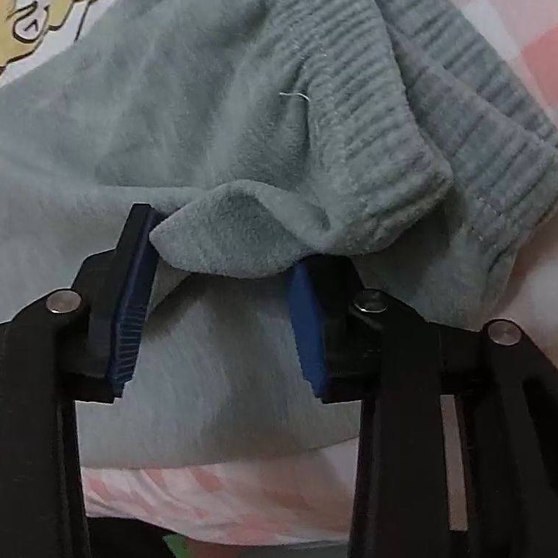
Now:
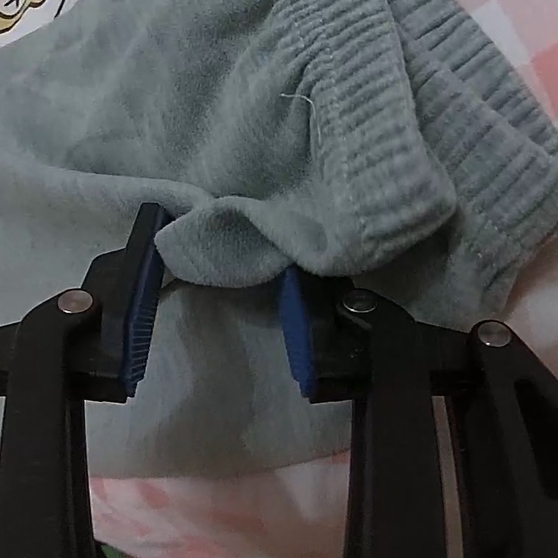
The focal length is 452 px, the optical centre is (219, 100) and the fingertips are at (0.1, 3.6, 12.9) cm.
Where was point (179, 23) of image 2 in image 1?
[183, 38]
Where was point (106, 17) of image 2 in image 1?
[121, 38]
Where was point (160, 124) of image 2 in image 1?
[174, 134]
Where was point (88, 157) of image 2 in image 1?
[113, 172]
